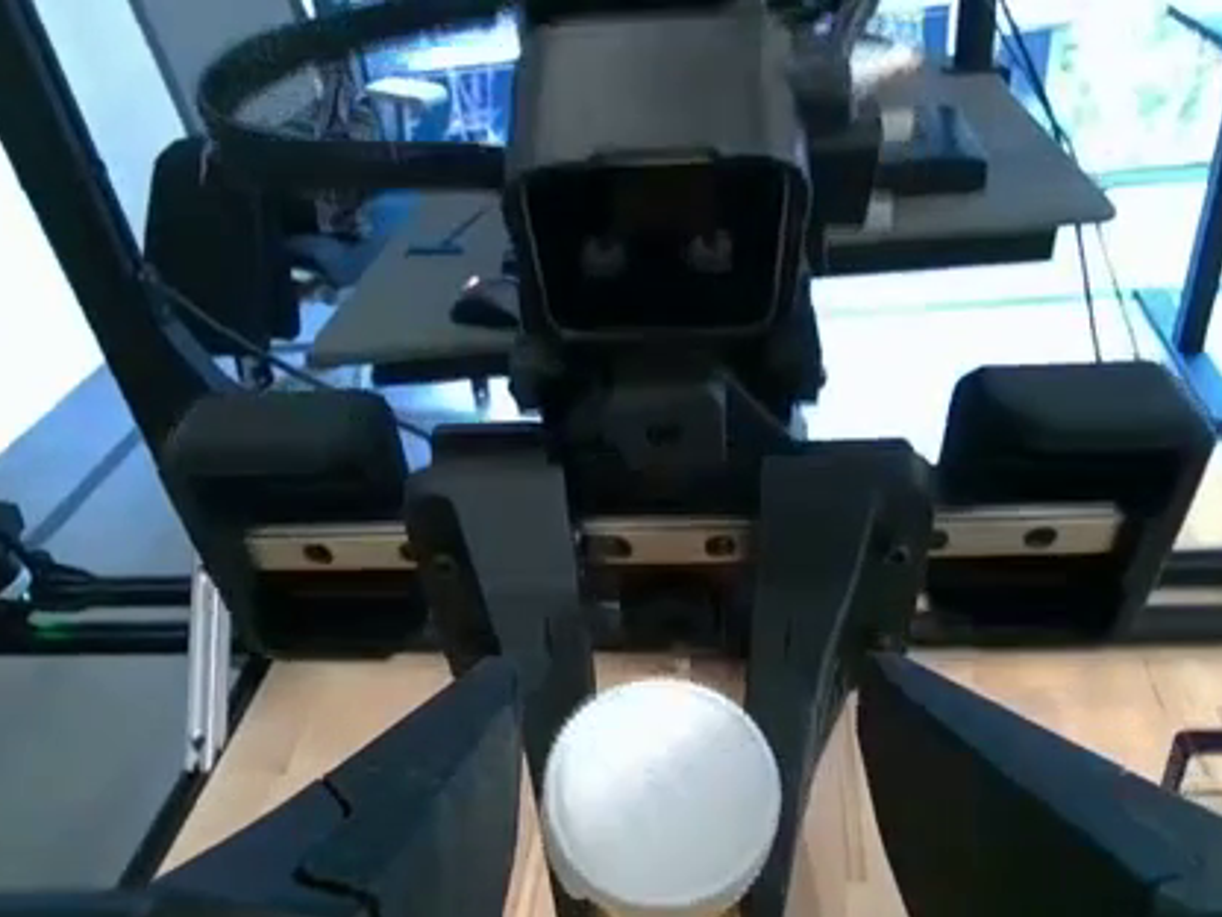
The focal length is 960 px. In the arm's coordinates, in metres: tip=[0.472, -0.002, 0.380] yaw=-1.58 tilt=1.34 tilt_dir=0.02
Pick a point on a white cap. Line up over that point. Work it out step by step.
White cap: at (659, 795)
Where the gripper would land: (708, 719)
Offset right in the image ≈ -0.007 m
Offset up in the image ≈ -0.008 m
Image right, in the arm's axes = (cos(yaw), sin(yaw)) = (cos(-1.58), sin(-1.58)) = (-0.009, -1.000)
Image up, in the arm's axes = (-sin(yaw), cos(yaw)) = (1.000, -0.009)
Move = offset right * image right + offset up * image up = -0.007 * (-0.009, -1.000) + (-0.008) * (1.000, -0.009) = (-0.008, 0.007) m
Goal = tip + move = (0.472, -0.002) + (-0.008, 0.007) = (0.464, 0.005) m
Distance to move = sqrt((-0.008)^2 + 0.007^2) = 0.011 m
Lined up already (within 0.02 m)? 0.011 < 0.02, so yes
